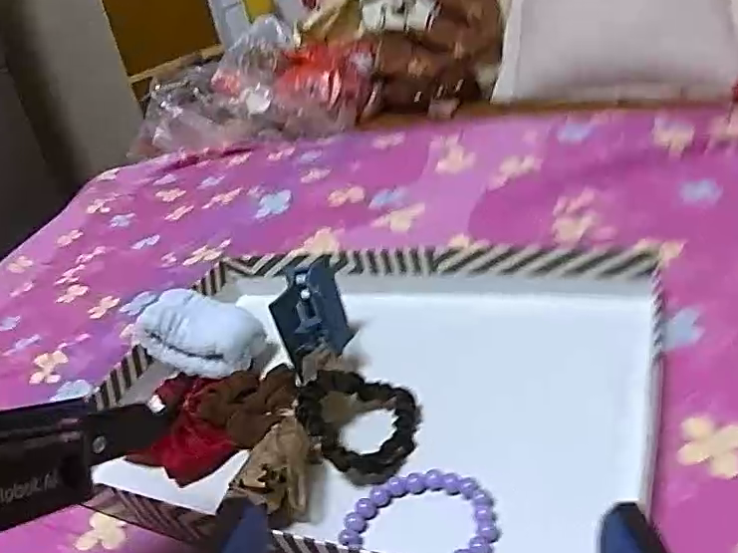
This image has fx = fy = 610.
1. Is a small cleared corner of the counter enough for the beige pillow at (612,13) if it's enough for the black scrunchie at (368,467)?
[a] yes
[b] no
[b] no
2. To get the beige pillow at (612,13) centred in the shot as soon as possible, should the camera turn left or right?
[a] left
[b] right
[b] right
